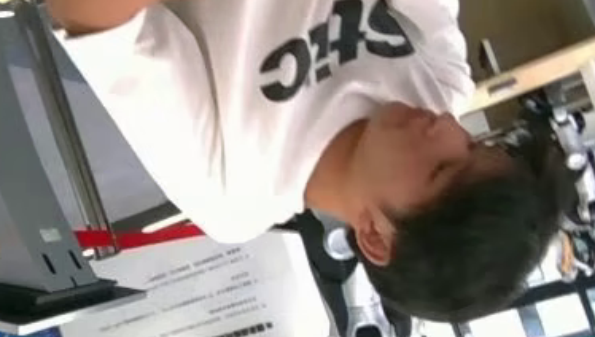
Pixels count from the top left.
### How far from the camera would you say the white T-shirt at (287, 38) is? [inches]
Somewhere near 33.1 inches.

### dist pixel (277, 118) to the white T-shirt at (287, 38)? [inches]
Looks like 3.6 inches.

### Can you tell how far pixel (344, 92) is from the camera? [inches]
34.4 inches from the camera.

